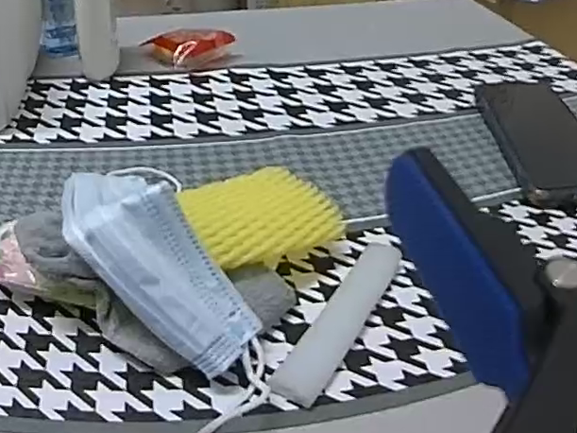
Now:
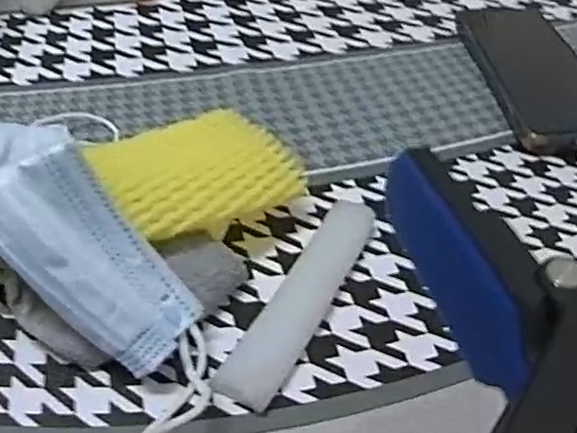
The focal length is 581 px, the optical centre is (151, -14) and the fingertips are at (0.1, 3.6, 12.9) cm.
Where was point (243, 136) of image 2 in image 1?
[292, 188]
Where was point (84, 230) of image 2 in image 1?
[172, 256]
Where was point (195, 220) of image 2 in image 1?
[255, 254]
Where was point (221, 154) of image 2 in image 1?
[275, 202]
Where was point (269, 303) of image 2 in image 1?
[313, 324]
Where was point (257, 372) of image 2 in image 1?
[304, 377]
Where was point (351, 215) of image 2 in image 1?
[381, 254]
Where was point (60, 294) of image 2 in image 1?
[152, 308]
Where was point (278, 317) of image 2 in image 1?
[321, 335]
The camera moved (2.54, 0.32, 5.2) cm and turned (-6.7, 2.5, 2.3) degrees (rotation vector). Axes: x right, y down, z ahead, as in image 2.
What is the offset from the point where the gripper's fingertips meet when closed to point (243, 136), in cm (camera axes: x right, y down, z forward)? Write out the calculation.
Same point in image 1: (292, 188)
Lens distortion: too large to triangulate
Estimated depth ≈ 25.8 cm
Right of the camera ≈ 4.2 cm
Down from the camera ≈ 6.9 cm
From the fingertips = (right, down, depth) - fingertips = (4.2, 6.9, 25.8) - (0.1, 3.6, 12.9) = (4.1, 3.3, 12.9) cm
Between the fingers? no
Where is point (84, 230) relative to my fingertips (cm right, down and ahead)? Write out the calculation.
Same point in image 1: (172, 256)
Lens distortion: too large to triangulate
Estimated depth ≈ 18.5 cm
Right of the camera ≈ -2.3 cm
Down from the camera ≈ 8.3 cm
From the fingertips = (right, down, depth) - fingertips = (-2.3, 8.3, 18.5) - (0.1, 3.6, 12.9) = (-2.4, 4.7, 5.6) cm
Between the fingers? no
